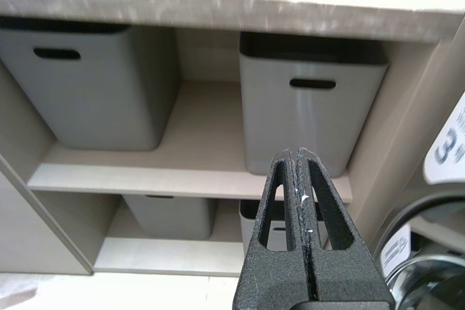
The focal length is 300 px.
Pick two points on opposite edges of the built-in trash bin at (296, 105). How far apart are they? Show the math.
True size ≈ 23.1 cm
Endpoints: (242, 102), (368, 110)
Apparent size = √((368 - 242)² + (110 - 102)²) = 126 px
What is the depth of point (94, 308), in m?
0.908
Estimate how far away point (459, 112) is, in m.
0.324
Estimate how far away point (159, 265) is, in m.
0.976
